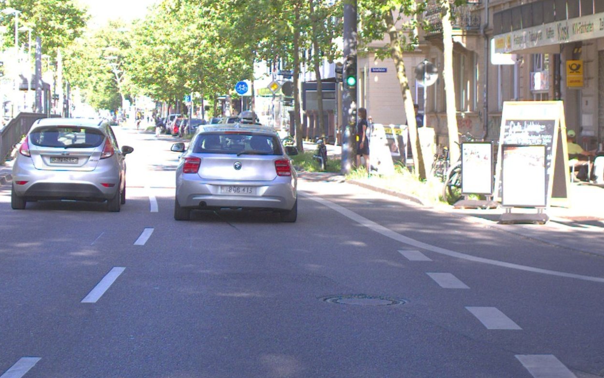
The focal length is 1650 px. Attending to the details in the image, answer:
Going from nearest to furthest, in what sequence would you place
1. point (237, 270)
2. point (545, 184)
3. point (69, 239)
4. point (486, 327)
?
point (486, 327), point (237, 270), point (69, 239), point (545, 184)

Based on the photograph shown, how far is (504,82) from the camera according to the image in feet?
172

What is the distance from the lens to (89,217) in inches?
959

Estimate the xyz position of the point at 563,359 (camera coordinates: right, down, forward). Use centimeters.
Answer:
(171, 111, 1090)

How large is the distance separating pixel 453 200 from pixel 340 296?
1600 centimetres

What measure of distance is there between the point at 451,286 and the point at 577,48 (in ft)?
96.1

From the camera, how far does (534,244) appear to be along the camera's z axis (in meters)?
21.6

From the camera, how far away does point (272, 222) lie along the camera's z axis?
2439cm

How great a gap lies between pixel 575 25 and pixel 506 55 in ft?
32.2

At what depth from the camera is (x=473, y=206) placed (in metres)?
28.5

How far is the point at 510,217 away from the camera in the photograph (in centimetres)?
2651

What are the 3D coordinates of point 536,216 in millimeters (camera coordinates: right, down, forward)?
(3416, 398, 24205)

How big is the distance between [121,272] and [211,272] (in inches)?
34.7

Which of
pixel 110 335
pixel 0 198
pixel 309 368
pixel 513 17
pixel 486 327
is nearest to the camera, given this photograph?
pixel 309 368

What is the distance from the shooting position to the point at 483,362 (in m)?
10.6

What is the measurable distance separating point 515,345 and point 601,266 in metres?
7.14

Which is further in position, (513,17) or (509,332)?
(513,17)

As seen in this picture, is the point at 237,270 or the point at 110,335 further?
the point at 237,270

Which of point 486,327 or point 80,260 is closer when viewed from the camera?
point 486,327

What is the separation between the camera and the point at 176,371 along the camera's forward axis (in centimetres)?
994

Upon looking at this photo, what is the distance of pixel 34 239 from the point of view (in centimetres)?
1970

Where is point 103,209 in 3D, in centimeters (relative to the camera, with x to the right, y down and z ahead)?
(-325, 32, 2707)

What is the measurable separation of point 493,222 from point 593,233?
2877mm
